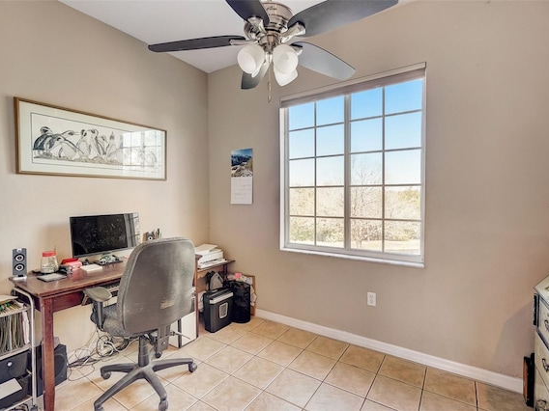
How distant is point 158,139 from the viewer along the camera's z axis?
9.12ft

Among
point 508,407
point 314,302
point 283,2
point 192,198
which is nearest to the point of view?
point 508,407

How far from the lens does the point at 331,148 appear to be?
2571mm

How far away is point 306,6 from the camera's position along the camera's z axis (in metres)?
2.08

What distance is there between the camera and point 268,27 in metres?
1.33

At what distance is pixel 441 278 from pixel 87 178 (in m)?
2.87

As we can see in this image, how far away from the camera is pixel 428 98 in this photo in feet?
6.68

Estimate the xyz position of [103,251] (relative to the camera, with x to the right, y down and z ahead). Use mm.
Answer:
(-1357, 366, 2175)

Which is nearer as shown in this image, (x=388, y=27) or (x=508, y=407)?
(x=508, y=407)

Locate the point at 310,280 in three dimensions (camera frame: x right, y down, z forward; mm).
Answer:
(346, 718, 2619)

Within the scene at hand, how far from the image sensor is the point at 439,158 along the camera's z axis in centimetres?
201

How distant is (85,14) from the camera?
219cm

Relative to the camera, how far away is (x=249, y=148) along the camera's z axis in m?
2.97

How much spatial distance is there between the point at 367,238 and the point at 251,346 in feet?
4.55

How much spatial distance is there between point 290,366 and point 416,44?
103 inches

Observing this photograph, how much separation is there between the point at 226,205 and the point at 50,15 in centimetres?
213

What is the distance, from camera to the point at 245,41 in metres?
1.42

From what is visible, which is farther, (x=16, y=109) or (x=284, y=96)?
(x=284, y=96)

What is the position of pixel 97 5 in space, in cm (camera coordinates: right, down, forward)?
(-136, -154, 210)

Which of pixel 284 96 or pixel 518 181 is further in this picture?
pixel 284 96

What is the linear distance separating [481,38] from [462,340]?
2096 mm

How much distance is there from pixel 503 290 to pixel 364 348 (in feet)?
3.65

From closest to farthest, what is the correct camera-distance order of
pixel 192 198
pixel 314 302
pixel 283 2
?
pixel 283 2 → pixel 314 302 → pixel 192 198
